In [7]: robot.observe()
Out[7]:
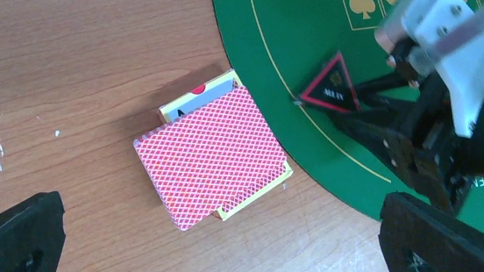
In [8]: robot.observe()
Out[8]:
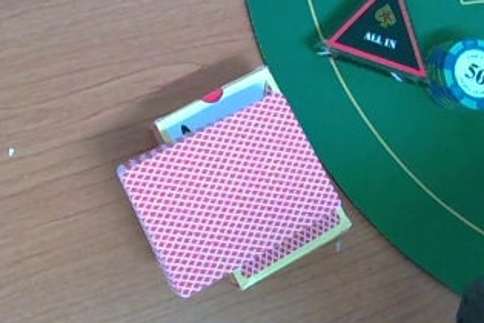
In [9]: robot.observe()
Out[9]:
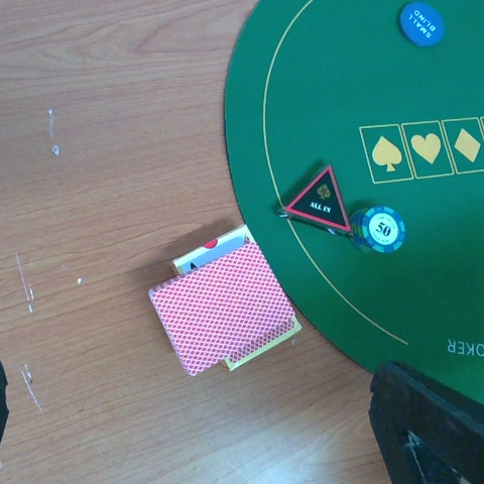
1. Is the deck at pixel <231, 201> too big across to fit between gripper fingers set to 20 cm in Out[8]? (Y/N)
N
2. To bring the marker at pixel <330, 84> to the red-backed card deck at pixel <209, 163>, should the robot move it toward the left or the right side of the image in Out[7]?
left
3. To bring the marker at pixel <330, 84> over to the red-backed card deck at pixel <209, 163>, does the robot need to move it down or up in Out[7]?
down
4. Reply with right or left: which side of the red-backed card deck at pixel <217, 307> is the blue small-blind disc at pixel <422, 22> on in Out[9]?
right
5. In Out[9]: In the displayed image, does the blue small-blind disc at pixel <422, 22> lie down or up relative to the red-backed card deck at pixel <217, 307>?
up
